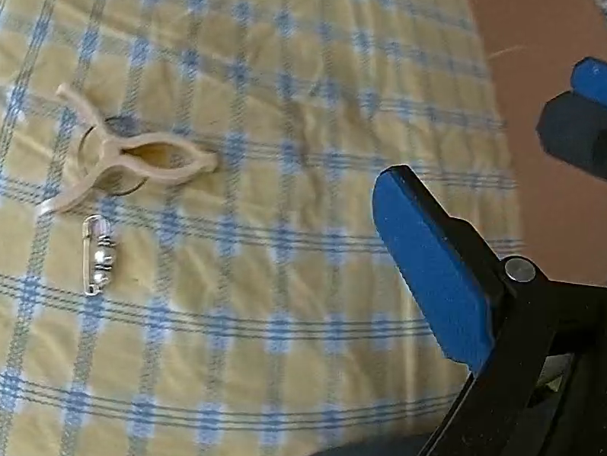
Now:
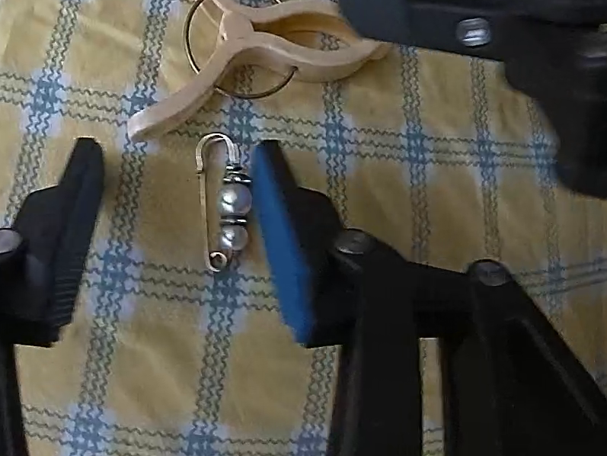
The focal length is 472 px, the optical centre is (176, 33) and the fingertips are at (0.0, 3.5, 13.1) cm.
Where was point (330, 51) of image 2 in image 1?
[171, 167]
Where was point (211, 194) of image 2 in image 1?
[91, 250]
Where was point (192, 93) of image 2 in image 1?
[80, 189]
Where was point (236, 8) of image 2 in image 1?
[111, 137]
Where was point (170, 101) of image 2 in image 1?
[68, 193]
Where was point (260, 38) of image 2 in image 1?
[124, 159]
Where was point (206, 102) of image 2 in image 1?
[89, 195]
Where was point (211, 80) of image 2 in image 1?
[91, 183]
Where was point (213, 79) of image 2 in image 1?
[93, 182]
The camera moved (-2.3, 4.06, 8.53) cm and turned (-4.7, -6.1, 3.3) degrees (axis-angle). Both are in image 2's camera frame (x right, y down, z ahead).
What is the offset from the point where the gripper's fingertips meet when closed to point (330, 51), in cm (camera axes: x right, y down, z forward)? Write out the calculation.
Same point in image 1: (171, 167)
Lens distortion: small
Corrected for the turn = (171, 167) rotated by (4.7, 6.1, -3.3) degrees = (228, 125)
Shift in x = 228 - 330 = -102 px
Pixels from centre = 228 - 176 = 52 px
Depth = (focal length × move right - pixels from centre × move ahead) / shift = (472 × (-2.3) - 52 × 8.53) / (-102) = (-1085.6 - 443.56) / (-102) = -1529.16 / (-102) = 15.0 cm
Right of the camera ≈ 5.1 cm
Down from the camera ≈ 0.6 cm
From the fingertips = (right, down, depth) - fingertips = (5.1, 0.6, 15.0) - (0.0, 3.5, 13.1) = (5.1, -2.9, 1.9) cm
Would the fingertips close on that exact spot? no
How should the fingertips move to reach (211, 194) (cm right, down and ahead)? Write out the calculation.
Same point in image 1: (91, 250)
Lens distortion: too large to triangulate
Depth by eye ≈ 12.5 cm
Right of the camera ≈ 1.0 cm
Down from the camera ≈ 4.4 cm
From the fingertips = (right, down, depth) - fingertips = (1.0, 4.4, 12.5) - (0.0, 3.5, 13.1) = (1.0, 0.9, -0.6) cm
Would the fingertips close on that exact spot? yes
